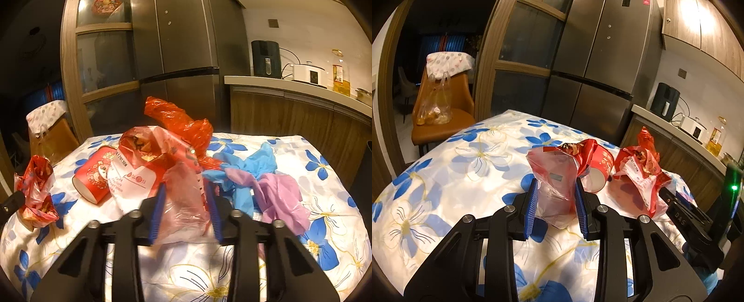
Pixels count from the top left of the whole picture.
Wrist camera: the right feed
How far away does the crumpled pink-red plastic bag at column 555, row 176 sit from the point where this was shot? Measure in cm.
12.0 centimetres
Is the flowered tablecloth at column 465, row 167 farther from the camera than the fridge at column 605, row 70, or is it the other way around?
the fridge
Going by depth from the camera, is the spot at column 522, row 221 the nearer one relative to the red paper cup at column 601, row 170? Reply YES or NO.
YES
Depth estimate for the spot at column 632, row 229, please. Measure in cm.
6.3 centimetres
